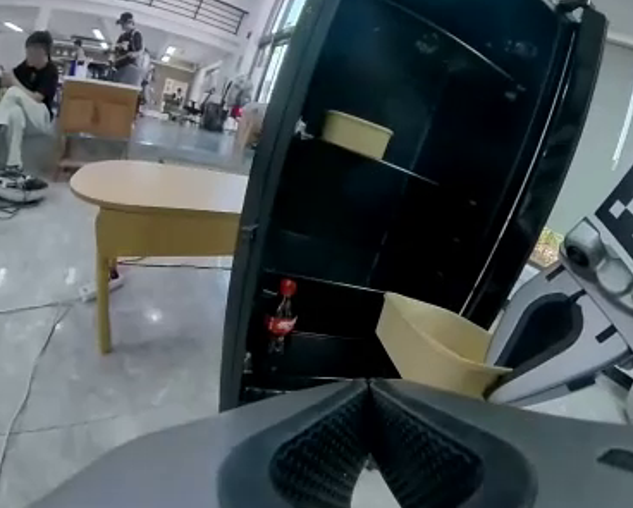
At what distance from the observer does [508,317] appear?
0.166 m

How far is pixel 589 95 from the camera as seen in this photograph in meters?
0.197

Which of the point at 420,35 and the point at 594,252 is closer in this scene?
the point at 594,252

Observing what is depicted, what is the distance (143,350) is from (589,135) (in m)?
2.763

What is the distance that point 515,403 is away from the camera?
135 millimetres

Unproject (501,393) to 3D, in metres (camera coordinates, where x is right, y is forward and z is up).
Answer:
(0.127, 0.141, -0.102)

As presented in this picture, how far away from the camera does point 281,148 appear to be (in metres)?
0.278

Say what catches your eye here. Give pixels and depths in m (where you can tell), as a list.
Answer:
- red-capped bottle (282, 310): 0.473 m
- held container (436, 345)

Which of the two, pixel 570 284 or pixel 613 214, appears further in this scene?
pixel 570 284

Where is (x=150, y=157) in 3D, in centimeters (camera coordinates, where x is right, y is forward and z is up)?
(-153.1, 218.0, 85.2)

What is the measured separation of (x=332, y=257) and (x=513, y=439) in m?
0.590

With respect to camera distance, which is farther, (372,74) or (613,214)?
(372,74)

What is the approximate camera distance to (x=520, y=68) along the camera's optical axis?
0.266m

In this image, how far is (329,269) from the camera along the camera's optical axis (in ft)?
2.110

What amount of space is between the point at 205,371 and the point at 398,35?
89.4 centimetres

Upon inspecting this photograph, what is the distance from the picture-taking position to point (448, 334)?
281 mm

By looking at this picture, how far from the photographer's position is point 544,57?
0.234 metres

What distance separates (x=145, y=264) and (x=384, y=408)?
1.236 m
